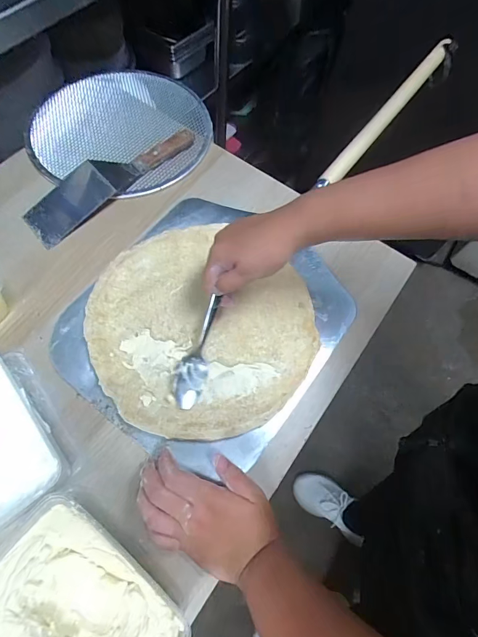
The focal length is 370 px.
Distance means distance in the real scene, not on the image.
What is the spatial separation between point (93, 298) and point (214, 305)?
162mm

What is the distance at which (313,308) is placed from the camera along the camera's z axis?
1.582 feet

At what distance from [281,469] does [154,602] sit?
17.2cm

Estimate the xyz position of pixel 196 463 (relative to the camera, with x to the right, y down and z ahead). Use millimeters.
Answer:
(-48, 161, 407)

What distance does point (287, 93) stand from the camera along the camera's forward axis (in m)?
1.201

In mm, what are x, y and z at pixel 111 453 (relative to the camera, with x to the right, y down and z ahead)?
(-142, 150, 406)

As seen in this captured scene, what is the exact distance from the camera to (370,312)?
49.3 cm

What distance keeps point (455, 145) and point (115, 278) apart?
396 mm

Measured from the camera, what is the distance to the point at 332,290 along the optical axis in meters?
0.495

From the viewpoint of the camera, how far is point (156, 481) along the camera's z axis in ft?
1.149

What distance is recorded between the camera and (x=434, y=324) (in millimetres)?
1286

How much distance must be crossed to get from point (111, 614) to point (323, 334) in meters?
0.354

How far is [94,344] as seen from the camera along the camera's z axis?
441 mm

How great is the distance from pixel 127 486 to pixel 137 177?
1.397ft

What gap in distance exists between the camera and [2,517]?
332 millimetres

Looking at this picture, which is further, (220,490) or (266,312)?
(266,312)

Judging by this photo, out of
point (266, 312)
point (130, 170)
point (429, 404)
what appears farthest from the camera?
point (429, 404)

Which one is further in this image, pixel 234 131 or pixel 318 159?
pixel 318 159

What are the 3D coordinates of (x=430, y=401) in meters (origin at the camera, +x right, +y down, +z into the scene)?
(0.638, 0.276, 1.222)

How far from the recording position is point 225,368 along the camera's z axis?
0.435m

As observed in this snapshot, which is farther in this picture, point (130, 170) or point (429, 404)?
point (429, 404)

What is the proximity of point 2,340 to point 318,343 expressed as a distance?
388 millimetres

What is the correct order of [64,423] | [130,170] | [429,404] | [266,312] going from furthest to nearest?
[429,404]
[130,170]
[266,312]
[64,423]
